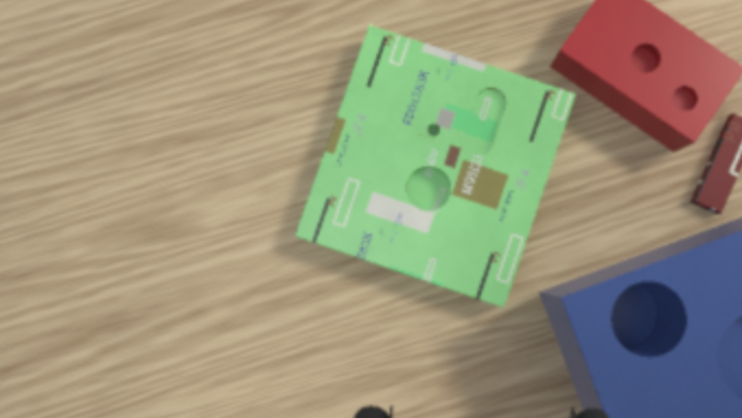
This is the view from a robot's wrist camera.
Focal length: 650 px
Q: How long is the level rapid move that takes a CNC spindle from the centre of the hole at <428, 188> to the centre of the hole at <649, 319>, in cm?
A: Approximately 13cm.
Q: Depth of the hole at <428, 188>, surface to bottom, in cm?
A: Approximately 1cm.
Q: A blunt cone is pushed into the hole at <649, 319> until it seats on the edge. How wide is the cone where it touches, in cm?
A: Approximately 4cm.
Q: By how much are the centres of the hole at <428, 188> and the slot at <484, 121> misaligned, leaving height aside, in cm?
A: Approximately 5cm.
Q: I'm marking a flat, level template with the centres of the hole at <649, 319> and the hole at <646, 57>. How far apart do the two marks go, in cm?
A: Approximately 14cm.
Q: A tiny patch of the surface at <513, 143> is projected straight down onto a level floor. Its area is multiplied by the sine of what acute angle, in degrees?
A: Approximately 90 deg.
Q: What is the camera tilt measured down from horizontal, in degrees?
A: Approximately 82 deg.
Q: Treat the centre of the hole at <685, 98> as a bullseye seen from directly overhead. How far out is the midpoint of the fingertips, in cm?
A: Approximately 19cm.
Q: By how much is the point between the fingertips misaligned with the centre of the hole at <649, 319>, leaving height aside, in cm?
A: Approximately 10cm.
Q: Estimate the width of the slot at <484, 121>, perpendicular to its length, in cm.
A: Approximately 2cm.
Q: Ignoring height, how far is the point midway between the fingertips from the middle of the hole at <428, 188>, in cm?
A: Approximately 9cm.
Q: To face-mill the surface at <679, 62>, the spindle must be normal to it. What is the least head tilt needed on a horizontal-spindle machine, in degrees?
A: Approximately 90 deg.
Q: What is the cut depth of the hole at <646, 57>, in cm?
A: Approximately 1cm.
